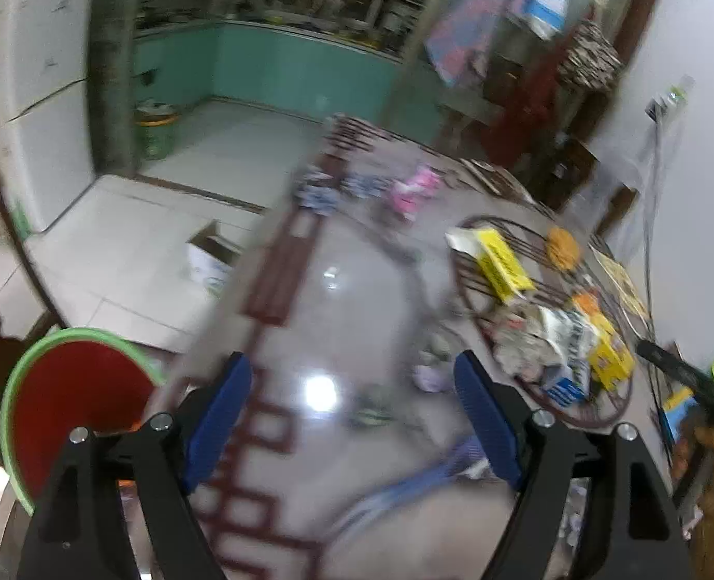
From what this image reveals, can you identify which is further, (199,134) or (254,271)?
(199,134)

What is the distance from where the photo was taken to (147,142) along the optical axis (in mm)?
1397

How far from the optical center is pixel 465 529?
20.1 cm

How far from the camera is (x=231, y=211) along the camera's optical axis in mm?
1430

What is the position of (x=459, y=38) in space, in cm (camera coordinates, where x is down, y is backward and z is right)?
(-81.8, -76.3, 34.3)

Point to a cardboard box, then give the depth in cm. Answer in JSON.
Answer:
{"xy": [212, 258], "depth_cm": 98.7}

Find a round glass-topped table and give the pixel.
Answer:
[336, 309]

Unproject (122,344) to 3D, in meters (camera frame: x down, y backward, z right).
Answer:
(0.063, -0.273, -0.253)

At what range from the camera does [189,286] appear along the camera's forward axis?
3.622 ft

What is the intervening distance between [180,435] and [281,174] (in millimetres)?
1873

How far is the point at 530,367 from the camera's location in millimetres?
303

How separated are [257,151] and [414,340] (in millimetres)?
1915

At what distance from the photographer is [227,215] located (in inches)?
55.35

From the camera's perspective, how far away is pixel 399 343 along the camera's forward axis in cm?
31.0

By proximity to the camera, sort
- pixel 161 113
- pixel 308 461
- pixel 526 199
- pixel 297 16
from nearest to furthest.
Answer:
pixel 308 461 < pixel 526 199 < pixel 161 113 < pixel 297 16

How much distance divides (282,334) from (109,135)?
1762 mm

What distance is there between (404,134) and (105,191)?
1530 millimetres

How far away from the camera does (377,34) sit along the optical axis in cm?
211.4

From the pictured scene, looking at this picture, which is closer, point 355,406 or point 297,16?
point 355,406
